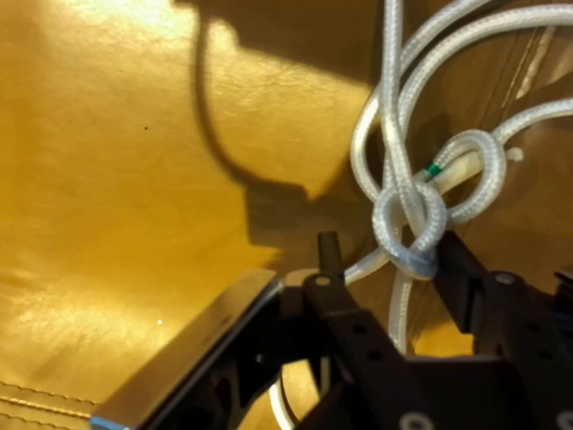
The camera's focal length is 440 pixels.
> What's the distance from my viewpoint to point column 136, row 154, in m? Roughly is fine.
0.19
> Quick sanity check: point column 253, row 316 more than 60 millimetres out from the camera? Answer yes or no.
Yes.
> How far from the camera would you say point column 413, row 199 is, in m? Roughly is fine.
0.15
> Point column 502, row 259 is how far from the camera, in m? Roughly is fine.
0.17
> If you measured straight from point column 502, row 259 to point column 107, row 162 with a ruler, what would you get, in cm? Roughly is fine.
17
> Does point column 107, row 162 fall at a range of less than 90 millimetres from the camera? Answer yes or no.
No.
